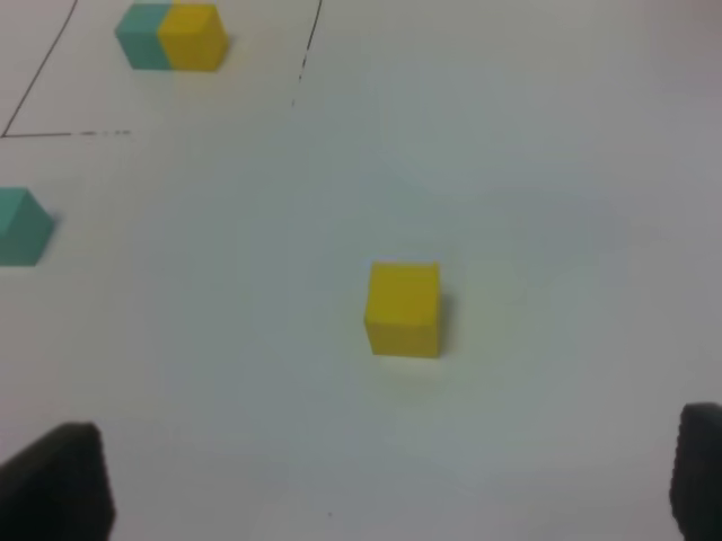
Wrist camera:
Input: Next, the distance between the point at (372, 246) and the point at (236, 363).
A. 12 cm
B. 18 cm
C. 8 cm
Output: A.
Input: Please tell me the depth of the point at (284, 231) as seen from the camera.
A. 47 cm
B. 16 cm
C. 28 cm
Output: A.
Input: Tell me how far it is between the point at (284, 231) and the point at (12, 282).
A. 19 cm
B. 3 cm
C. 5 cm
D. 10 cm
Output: A.
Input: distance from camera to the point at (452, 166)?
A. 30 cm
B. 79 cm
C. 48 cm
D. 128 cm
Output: C.
